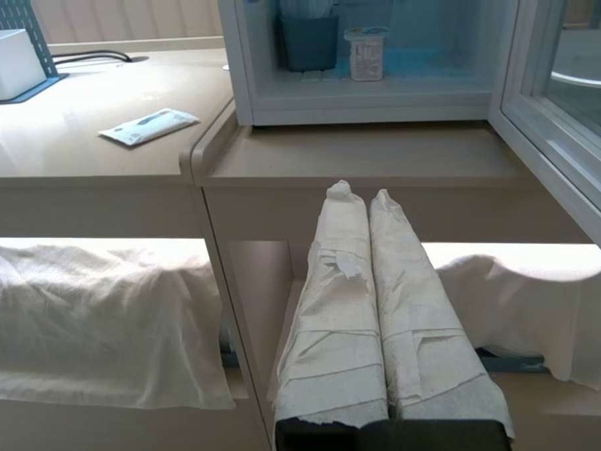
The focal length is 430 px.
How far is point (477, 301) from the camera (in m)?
0.772
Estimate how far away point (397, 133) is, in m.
0.603
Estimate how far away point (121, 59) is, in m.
1.058
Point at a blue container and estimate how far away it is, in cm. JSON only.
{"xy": [308, 37], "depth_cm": 64.4}
